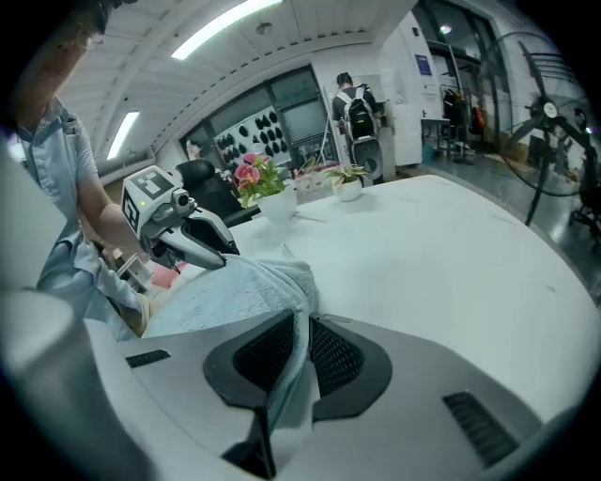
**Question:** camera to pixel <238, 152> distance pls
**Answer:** 277 centimeters

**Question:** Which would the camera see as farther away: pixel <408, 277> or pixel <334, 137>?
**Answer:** Pixel <334, 137>

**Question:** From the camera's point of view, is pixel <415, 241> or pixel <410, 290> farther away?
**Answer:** Pixel <415, 241>

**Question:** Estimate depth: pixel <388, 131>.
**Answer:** 170 centimeters

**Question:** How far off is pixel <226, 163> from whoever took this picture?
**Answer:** 294 centimeters

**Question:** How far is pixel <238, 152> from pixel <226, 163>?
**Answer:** 44 centimeters

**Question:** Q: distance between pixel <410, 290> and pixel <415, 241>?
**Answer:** 8 centimeters

